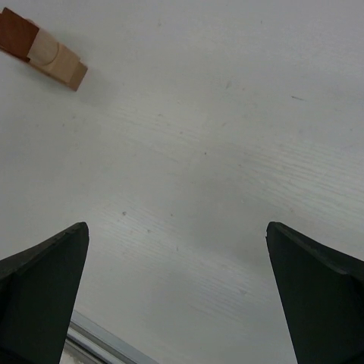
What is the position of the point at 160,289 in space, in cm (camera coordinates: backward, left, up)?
(-27.7, 2.0, -10.0)

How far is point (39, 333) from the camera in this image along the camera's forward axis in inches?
3.76

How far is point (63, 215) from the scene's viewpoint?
31.6 cm

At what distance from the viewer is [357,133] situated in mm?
241

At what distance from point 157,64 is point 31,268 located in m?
0.257

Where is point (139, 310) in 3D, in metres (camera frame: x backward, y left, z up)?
(-0.281, 0.040, -0.122)

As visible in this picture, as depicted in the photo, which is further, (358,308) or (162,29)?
(162,29)

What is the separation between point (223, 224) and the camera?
266mm

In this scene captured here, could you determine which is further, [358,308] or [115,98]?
[115,98]

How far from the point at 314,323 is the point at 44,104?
34.1 centimetres

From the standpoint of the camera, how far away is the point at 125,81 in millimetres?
311

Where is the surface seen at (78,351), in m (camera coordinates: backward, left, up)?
(-0.295, 0.104, -0.171)

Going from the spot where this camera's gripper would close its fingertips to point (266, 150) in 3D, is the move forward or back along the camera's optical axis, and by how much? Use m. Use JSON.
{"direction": "forward", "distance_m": 0.113}

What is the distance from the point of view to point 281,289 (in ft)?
0.416

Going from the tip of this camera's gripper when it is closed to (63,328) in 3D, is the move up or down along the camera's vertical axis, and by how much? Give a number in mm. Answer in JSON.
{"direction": "down", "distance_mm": 38}

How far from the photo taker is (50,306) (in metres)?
0.104

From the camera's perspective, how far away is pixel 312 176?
0.814ft

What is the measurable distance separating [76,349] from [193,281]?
0.474 ft

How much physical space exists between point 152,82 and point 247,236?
0.176m

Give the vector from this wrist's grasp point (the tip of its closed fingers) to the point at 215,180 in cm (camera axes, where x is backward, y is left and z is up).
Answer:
(-12.3, -3.2, 2.1)

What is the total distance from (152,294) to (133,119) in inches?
6.80

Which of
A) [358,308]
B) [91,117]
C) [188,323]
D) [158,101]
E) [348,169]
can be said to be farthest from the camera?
[91,117]

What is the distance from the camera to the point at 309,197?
0.811 ft

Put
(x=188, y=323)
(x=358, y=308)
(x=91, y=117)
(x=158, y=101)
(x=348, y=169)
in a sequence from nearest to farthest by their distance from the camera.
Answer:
(x=358, y=308)
(x=348, y=169)
(x=188, y=323)
(x=158, y=101)
(x=91, y=117)

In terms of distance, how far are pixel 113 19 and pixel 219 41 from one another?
0.124 meters

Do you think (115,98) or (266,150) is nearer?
(266,150)

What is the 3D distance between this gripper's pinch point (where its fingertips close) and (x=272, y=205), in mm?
132
